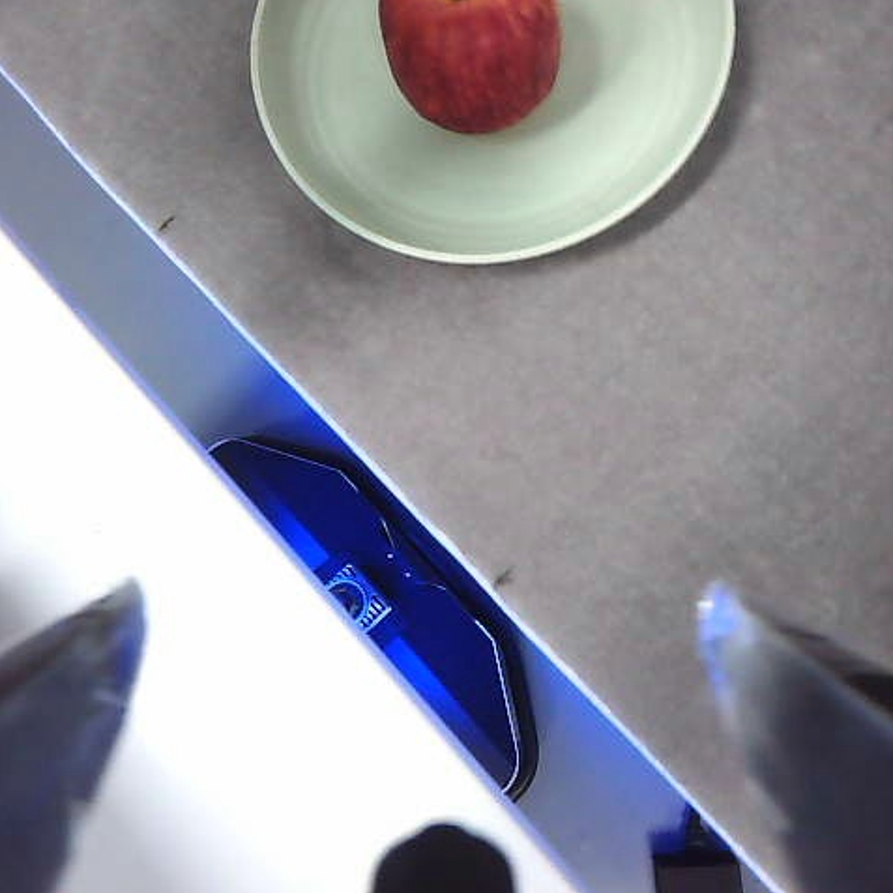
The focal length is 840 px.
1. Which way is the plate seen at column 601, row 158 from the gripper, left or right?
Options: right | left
right
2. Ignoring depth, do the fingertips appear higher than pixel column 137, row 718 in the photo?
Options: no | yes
yes
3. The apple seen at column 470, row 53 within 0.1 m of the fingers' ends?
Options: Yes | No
No
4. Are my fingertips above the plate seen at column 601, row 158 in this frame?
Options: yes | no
no
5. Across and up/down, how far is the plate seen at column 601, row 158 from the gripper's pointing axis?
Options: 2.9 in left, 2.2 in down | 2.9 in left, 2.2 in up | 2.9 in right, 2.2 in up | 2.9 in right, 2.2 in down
2.9 in right, 2.2 in up
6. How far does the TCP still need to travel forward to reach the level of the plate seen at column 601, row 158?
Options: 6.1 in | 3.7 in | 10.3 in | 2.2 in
10.3 in
